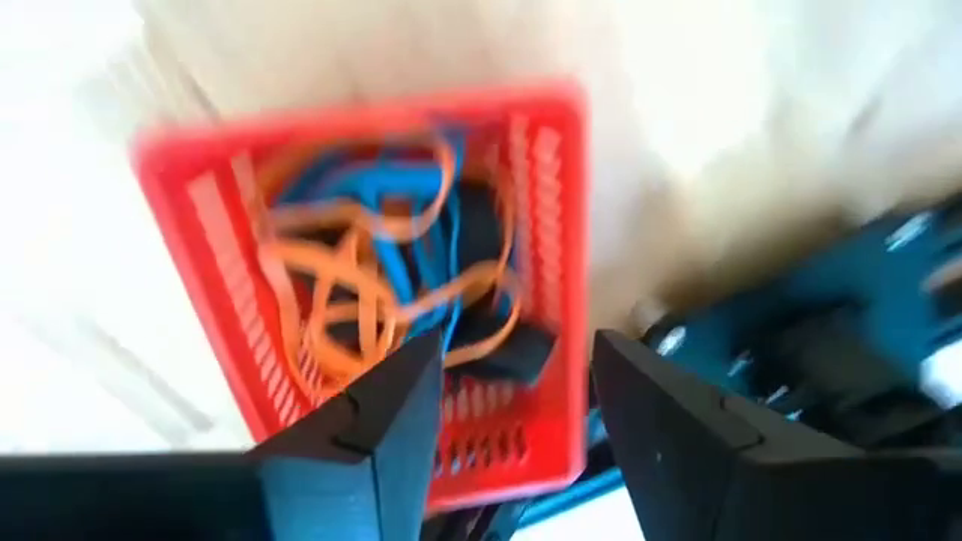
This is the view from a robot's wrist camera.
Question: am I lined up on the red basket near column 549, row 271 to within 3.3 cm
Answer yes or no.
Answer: Yes

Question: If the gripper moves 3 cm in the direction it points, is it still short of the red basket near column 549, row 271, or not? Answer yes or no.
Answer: Yes

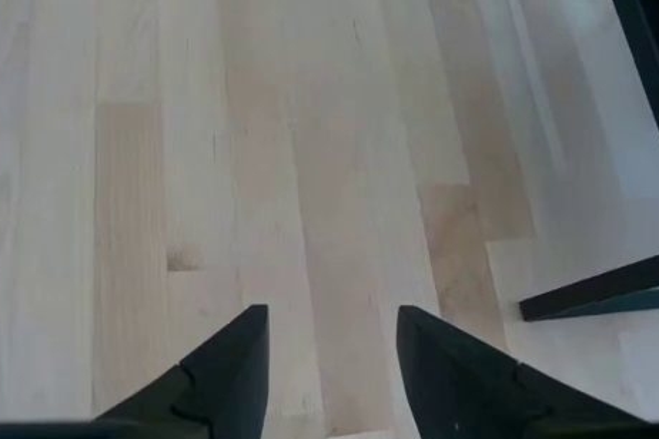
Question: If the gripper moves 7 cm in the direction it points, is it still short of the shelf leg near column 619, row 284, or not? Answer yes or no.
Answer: Yes

